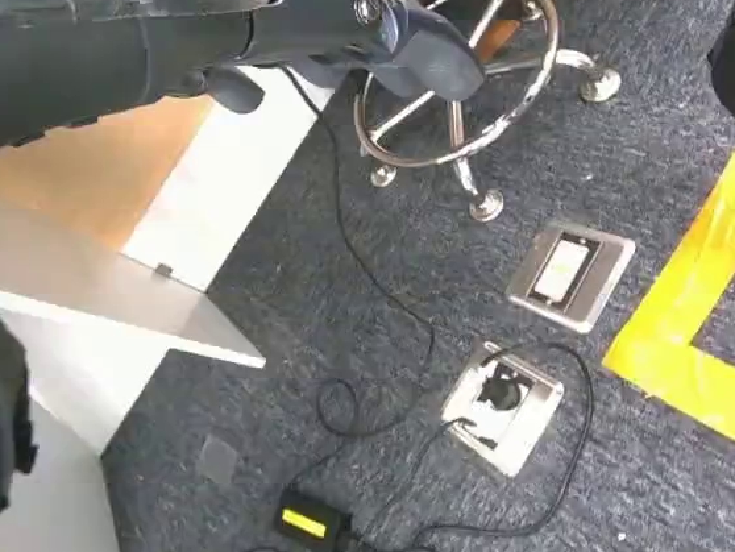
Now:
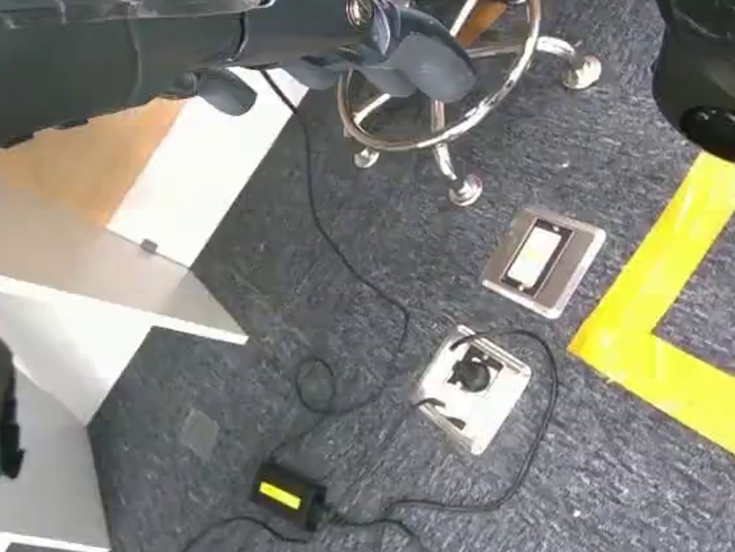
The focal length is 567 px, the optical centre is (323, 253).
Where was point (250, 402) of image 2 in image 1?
[270, 427]
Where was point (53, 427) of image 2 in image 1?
[66, 457]
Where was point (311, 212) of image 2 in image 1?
[328, 233]
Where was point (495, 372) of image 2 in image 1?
[526, 389]
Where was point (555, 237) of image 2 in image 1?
[582, 250]
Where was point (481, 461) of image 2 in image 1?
[516, 483]
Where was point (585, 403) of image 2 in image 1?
[623, 420]
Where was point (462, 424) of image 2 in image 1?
[494, 445]
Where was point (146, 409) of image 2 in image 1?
[162, 436]
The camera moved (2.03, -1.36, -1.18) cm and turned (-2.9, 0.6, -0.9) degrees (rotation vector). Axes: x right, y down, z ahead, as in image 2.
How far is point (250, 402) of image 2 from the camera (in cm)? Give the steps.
Same point in image 1: (270, 427)
Lens distortion: small
Corrected for the turn = (270, 427) rotated by (2.9, -0.6, 0.9) degrees = (262, 395)
Disparity in x = 262 - 250 = 12 px
Pixels from centre = 262 - 323 = -61 px
Depth = (focal length · move right - pixels from centre · move ahead) / disparity = (567 · 2.03 - (-61) · (-1.18)) / 12 = (1151.01 - 71.98) / 12 = 1079.03 / 12 = 89.9 cm
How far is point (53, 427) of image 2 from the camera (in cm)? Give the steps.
Same point in image 1: (66, 457)
Lens distortion: small
Corrected for the turn = (66, 457) rotated by (2.9, -0.6, 0.9) degrees = (60, 422)
Disparity in x = 60 - 53 = 7 px, too small to triangulate
Depth ≈ 103.2 cm
